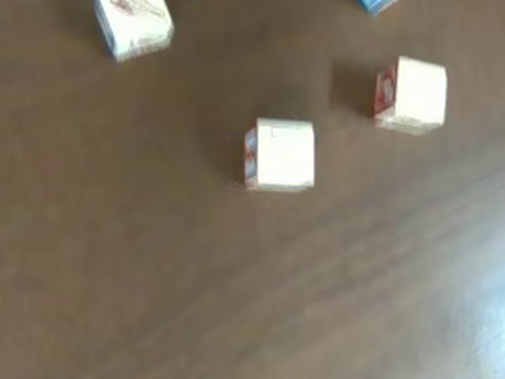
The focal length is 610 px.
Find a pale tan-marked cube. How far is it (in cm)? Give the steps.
Position in the image: (279, 140)
Endpoints: (279, 121), (279, 190)
Size in the image = 190 - 121 = 69 px
Real size ~ 3.6 cm
Distance from the camera = focal length * real size / size in the image = 610 * 3.6 / 69 = 31.8 cm
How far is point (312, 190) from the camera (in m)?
0.34
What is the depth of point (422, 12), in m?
0.39
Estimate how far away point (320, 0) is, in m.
0.37
